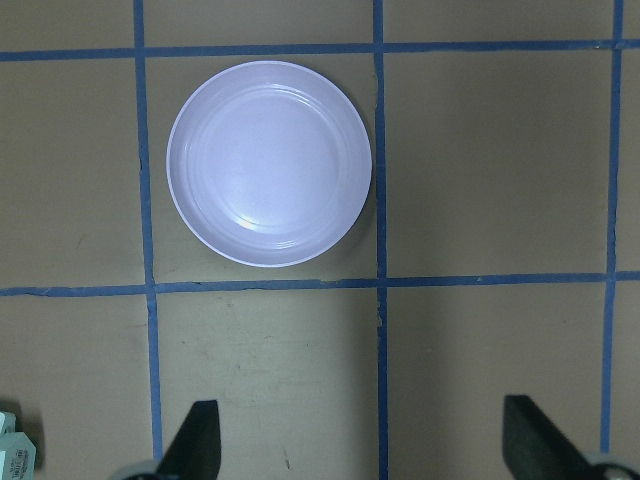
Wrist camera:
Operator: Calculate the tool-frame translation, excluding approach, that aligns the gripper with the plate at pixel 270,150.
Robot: Left by 6.8 cm, up by 11.5 cm
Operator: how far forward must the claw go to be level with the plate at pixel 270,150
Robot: 32.8 cm
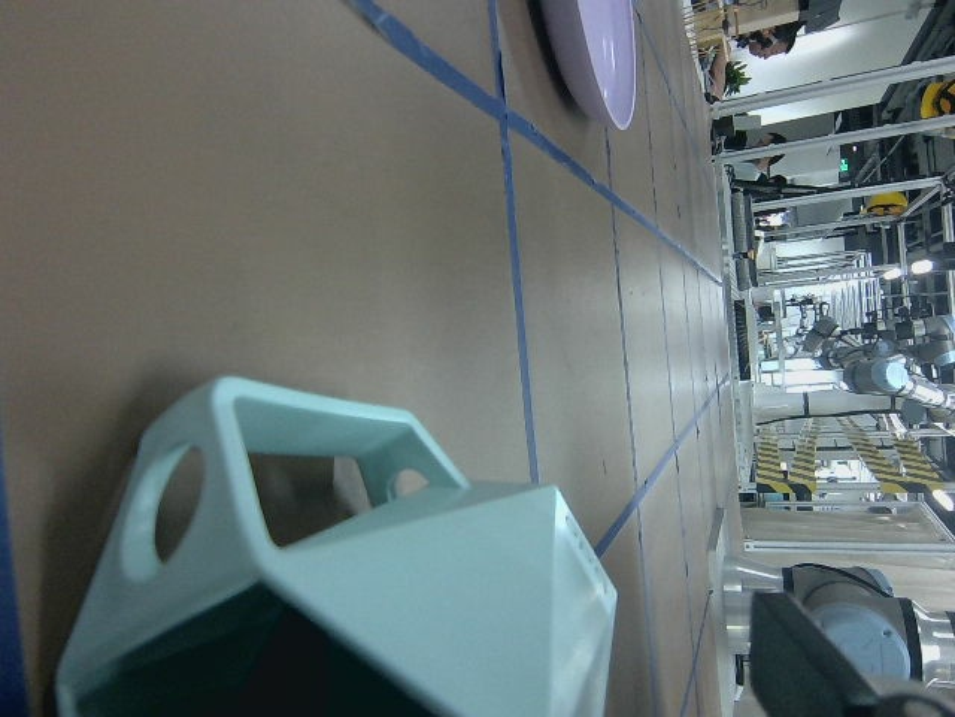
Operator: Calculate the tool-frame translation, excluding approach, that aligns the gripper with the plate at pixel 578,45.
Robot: Right by 3.7 cm, up by 20.2 cm
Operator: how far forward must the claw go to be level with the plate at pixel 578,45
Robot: 23.6 cm
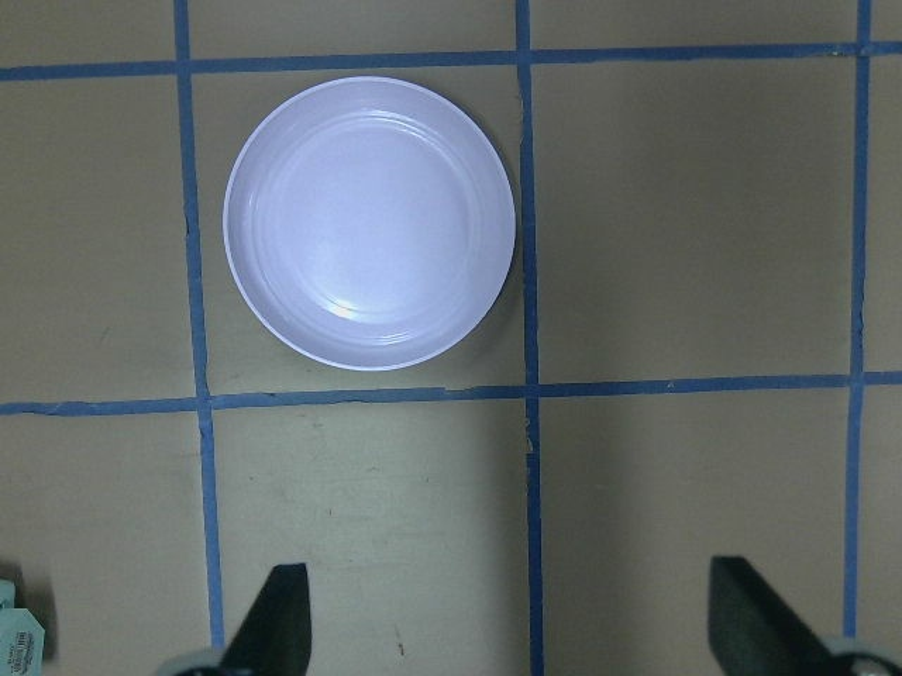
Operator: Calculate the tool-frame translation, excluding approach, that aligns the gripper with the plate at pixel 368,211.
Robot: Left by 7.7 cm, up by 11.4 cm
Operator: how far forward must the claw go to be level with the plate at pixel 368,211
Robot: 32.4 cm
